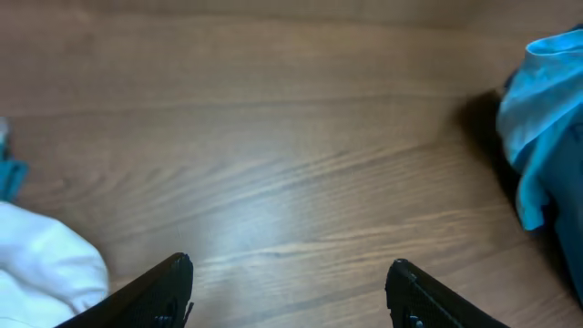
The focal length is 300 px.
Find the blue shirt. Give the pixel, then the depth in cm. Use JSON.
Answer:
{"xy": [541, 118], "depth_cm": 40.1}

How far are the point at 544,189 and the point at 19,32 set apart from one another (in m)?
0.817

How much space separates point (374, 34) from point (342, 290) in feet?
1.505

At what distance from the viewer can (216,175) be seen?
15.40 inches

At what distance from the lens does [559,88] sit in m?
0.378

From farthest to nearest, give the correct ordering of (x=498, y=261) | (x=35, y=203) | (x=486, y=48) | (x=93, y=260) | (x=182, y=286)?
1. (x=486, y=48)
2. (x=498, y=261)
3. (x=35, y=203)
4. (x=93, y=260)
5. (x=182, y=286)

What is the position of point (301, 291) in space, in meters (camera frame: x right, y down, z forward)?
(0.011, 0.161, 0.375)

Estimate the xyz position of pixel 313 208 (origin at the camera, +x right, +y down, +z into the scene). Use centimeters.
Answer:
(3.0, 6.1, 41.5)

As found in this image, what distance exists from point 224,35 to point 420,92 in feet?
1.182

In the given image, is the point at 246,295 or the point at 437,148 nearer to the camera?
the point at 246,295

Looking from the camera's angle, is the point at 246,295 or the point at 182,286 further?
the point at 246,295

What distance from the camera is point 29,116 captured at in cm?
35.1

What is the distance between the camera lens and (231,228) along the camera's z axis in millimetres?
375

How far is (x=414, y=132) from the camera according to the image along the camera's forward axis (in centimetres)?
51.1

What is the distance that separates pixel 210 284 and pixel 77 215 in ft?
0.558

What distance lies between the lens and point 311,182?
0.427 metres

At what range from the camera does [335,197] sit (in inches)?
16.92

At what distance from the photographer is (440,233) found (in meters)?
0.460
